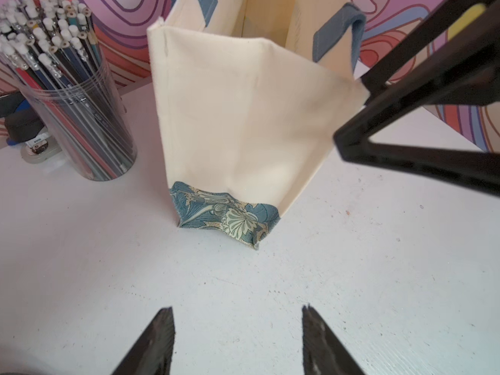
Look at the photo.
Gripper pointing at the canvas bag seen at (236,113) with under 3.5 cm of offset from its axis?
Options: Yes | No
No

Estimate how far from the lens the canvas bag seen at (236,113) is.
Options: 2.6 cm | 9.3 cm | 17.4 cm | 4.9 cm
17.4 cm

